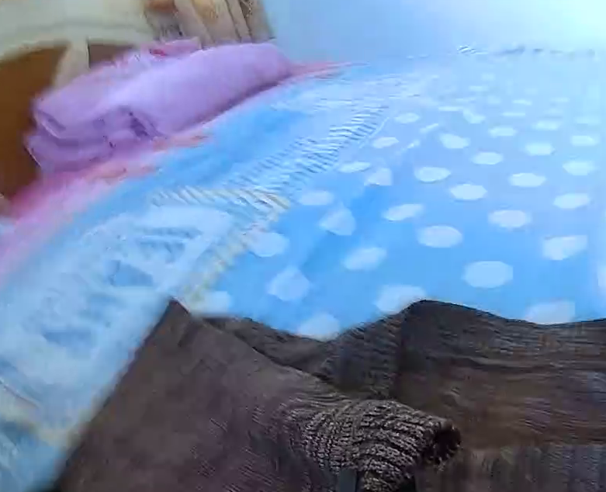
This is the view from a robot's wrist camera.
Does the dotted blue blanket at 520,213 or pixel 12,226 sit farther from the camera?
pixel 12,226
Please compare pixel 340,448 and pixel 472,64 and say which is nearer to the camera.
pixel 340,448
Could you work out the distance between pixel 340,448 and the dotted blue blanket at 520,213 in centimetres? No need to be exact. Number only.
24
